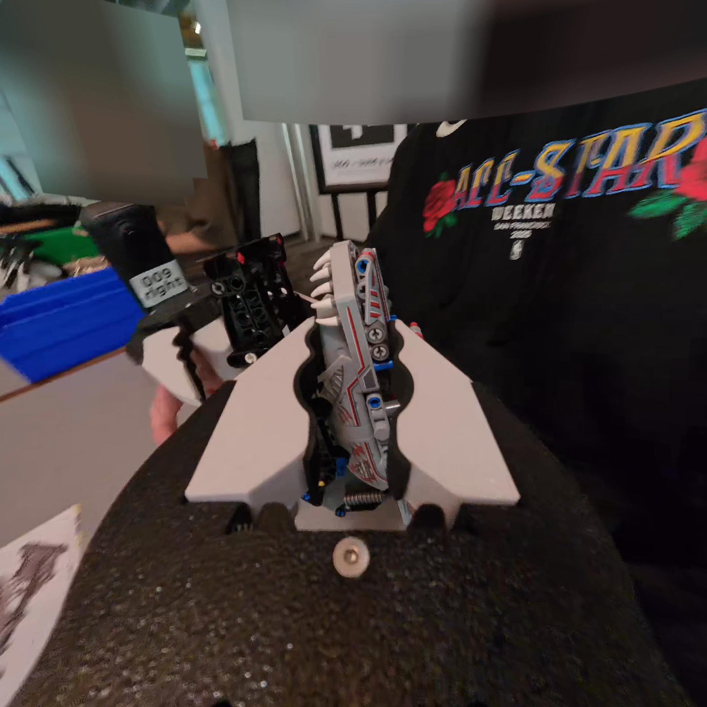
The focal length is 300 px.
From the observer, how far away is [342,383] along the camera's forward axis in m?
0.130

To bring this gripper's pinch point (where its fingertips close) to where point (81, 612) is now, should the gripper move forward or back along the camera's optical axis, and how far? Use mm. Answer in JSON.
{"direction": "back", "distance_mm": 106}

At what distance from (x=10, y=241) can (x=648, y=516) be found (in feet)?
4.898

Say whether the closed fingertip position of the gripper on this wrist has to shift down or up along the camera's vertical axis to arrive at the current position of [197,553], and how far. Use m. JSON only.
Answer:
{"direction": "down", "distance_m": 0.049}

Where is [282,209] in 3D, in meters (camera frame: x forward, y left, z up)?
(3.899, 0.937, 1.890)

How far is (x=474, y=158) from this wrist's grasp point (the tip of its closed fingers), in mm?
259

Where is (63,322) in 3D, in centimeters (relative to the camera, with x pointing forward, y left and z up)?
(48.3, 47.2, 5.1)

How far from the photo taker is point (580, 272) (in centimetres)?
24.1

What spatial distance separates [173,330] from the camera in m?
0.211

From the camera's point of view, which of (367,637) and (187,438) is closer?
(367,637)

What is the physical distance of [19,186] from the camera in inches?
148.01

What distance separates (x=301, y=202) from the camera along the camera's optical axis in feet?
12.331

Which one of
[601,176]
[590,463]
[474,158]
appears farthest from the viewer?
[474,158]

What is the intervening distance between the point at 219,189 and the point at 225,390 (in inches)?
44.15

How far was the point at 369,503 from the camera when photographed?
0.157m

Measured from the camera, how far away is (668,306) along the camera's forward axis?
20.9 cm

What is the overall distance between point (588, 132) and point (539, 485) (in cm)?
29.4

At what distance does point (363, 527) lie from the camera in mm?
252

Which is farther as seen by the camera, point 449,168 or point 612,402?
point 449,168

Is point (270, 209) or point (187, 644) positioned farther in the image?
point (270, 209)

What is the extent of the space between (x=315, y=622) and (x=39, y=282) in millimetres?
1358

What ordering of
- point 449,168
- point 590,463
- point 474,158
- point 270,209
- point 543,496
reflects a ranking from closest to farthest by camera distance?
point 543,496 < point 590,463 < point 474,158 < point 449,168 < point 270,209

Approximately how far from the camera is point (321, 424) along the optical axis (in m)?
0.143

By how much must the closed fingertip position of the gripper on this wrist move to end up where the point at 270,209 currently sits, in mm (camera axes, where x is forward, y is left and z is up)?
(3656, 1062, 1837)

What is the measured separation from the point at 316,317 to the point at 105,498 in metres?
0.336

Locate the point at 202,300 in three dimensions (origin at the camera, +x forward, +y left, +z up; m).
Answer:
(0.243, 0.124, 0.043)

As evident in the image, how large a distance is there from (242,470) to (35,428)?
53.1 cm
